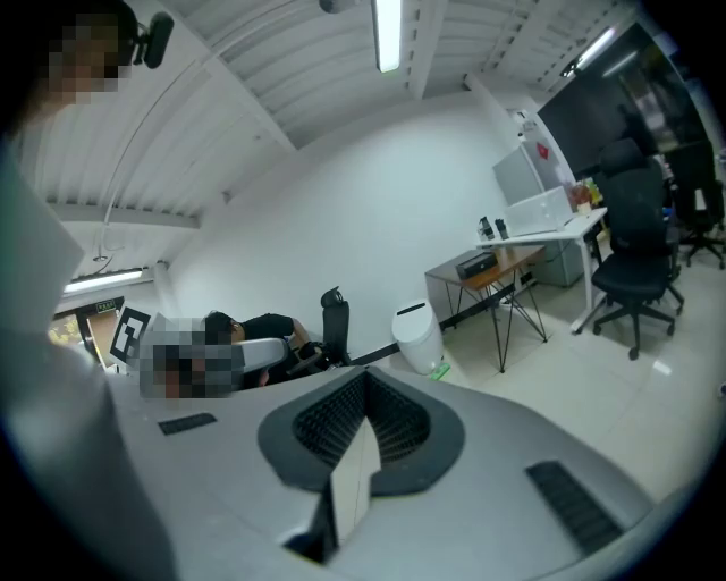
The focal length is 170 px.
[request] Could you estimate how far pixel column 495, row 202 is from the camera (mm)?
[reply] 1591 mm
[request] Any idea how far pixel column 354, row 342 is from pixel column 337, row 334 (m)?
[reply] 0.593 m
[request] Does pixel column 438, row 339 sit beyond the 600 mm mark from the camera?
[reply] yes
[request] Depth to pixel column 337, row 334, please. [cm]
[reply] 142.4 cm
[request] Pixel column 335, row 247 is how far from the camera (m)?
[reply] 1.816 m
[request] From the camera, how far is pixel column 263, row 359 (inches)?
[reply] 5.5 in
